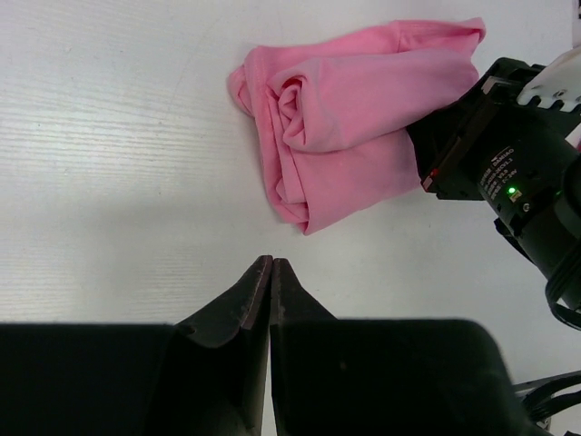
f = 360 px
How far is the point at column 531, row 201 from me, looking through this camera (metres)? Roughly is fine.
0.20 m
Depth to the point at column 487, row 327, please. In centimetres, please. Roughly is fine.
46 cm
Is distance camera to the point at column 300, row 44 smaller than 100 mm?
no
